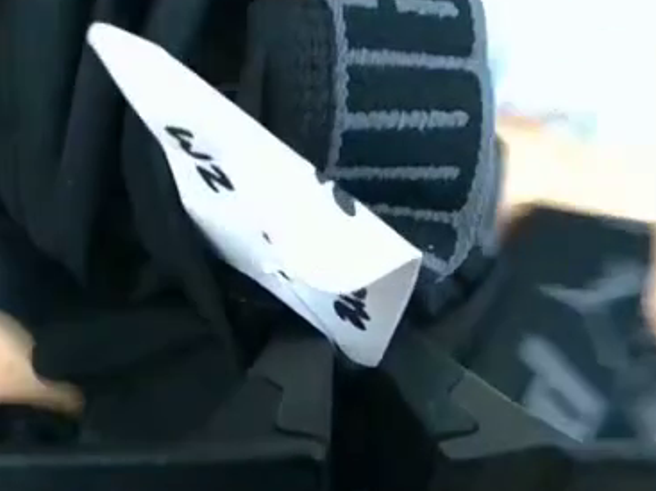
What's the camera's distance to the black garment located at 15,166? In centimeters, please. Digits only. 11.6
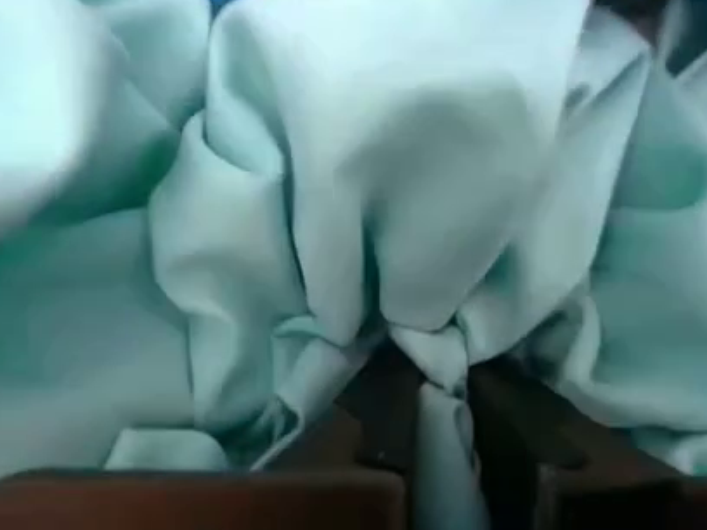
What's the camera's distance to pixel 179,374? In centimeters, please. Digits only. 10.5
